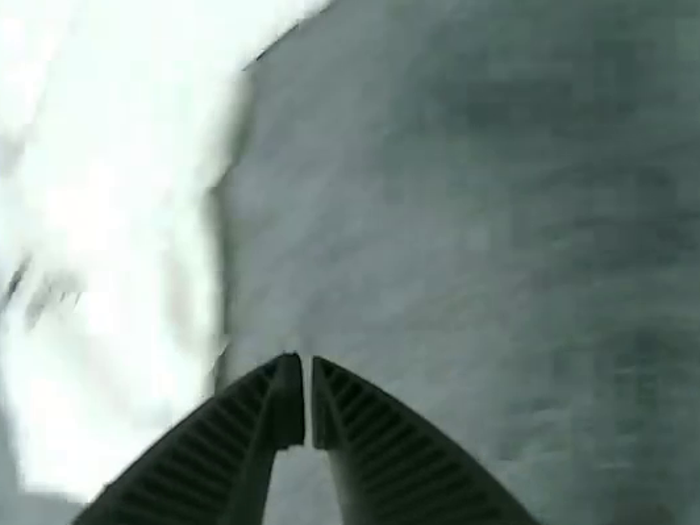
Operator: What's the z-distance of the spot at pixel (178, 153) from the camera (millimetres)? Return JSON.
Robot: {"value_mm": 207}
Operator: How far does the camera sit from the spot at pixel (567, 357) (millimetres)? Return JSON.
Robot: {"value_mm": 244}
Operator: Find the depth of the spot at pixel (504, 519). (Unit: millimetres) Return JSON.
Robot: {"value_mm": 84}
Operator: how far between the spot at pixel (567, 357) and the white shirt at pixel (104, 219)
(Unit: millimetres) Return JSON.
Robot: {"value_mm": 187}
